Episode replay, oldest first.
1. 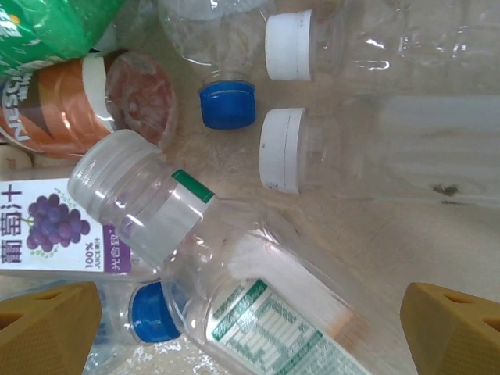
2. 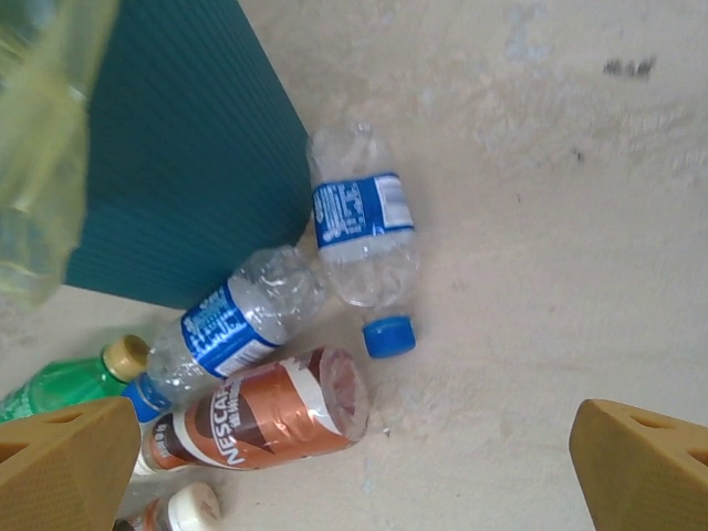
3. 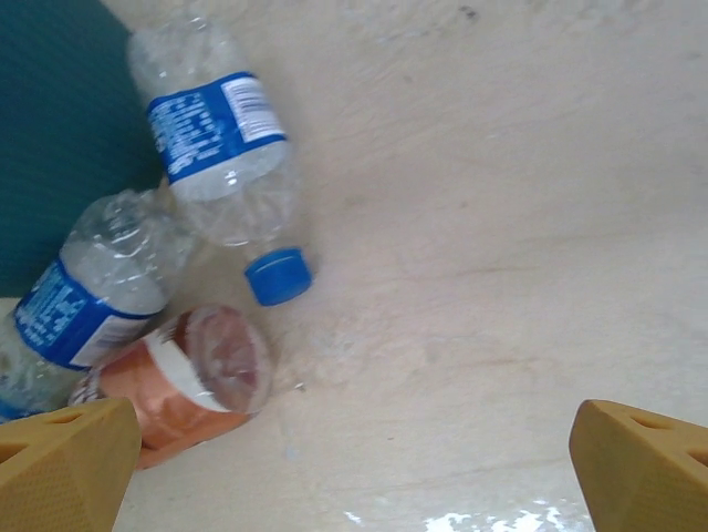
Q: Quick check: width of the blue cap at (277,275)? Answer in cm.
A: 3
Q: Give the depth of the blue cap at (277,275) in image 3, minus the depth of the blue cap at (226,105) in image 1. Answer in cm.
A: 4
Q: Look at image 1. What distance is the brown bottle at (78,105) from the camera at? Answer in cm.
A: 14
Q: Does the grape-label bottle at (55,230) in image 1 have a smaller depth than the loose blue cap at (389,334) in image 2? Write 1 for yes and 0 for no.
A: 1
